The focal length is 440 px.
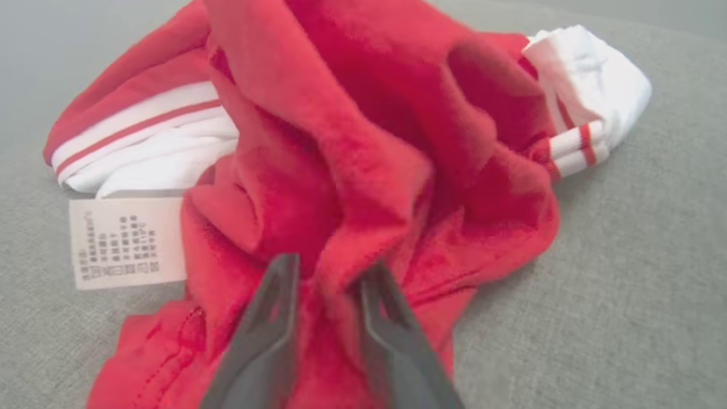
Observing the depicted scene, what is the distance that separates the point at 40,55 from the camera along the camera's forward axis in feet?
1.750

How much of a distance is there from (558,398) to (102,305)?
0.572ft

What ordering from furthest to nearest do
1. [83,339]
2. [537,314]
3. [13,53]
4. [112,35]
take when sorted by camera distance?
[112,35], [13,53], [537,314], [83,339]

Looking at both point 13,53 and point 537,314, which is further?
point 13,53

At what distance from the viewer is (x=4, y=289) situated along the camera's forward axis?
0.173 metres

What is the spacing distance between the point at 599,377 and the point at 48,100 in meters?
0.669

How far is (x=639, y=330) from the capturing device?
17.5 cm

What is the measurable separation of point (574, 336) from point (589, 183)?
0.327 ft

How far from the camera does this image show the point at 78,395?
0.448ft

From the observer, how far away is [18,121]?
1.743 feet

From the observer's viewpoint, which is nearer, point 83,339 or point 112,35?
point 83,339

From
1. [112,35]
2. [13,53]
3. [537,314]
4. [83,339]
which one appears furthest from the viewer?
[112,35]

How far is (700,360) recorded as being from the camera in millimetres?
164

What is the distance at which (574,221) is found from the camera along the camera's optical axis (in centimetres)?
21.9

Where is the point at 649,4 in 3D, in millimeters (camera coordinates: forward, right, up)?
(835, 513, 360)

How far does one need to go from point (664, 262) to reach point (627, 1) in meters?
0.866

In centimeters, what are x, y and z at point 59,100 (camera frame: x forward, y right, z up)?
(56.8, -40.5, 14.0)

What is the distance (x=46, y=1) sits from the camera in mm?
521

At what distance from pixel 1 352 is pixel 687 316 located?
0.870 feet

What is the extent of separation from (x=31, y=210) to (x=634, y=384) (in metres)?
0.283

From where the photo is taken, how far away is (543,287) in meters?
0.189

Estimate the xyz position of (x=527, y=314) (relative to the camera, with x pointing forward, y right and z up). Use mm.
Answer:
(178, 65, -44)

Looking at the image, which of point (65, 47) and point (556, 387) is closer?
point (556, 387)
